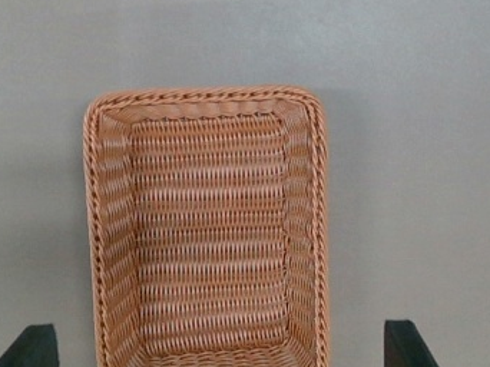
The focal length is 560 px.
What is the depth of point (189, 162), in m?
0.62
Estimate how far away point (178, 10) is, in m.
0.60
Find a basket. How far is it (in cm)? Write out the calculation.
Pixel: (205, 178)
Endpoints: (92, 252), (325, 244)
Span in pixels = √((325 - 92)² + (252 - 244)²) = 233 px
True span ≈ 24.0 cm
Distance from the camera = focal length × true span / span in pixels = 560 × 24.0 / 233 = 57.7 cm
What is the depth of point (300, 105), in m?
0.57
